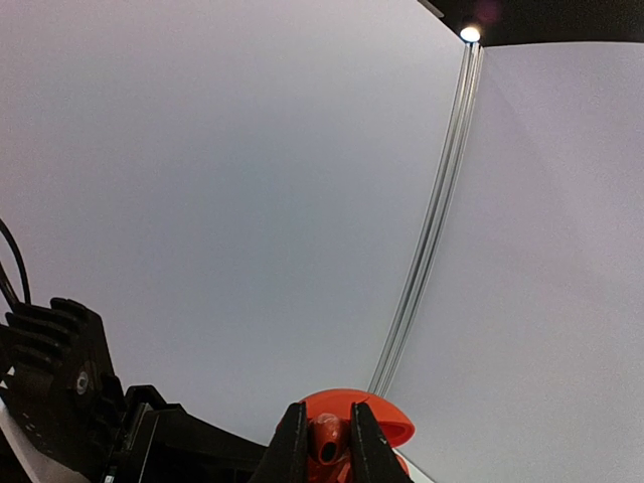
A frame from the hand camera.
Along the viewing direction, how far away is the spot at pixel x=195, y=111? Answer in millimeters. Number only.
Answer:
410
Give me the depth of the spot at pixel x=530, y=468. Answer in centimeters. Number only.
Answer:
43.6
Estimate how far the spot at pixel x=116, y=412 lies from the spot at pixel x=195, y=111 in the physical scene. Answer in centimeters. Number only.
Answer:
39.9
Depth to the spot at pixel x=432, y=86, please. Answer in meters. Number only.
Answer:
0.629
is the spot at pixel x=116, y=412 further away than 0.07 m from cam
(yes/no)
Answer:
yes
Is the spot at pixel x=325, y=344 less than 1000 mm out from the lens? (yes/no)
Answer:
yes
